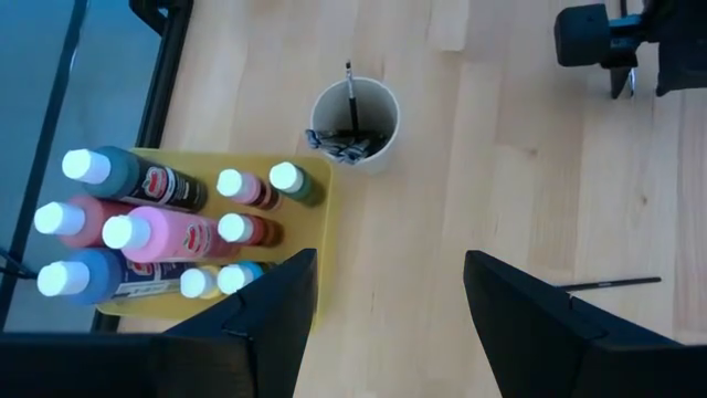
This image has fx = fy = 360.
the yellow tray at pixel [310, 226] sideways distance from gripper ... Left 6.6 centimetres
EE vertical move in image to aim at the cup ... Up
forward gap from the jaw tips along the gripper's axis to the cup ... 26.5 centimetres
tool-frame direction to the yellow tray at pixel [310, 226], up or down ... Down
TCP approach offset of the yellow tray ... 29.9 centimetres
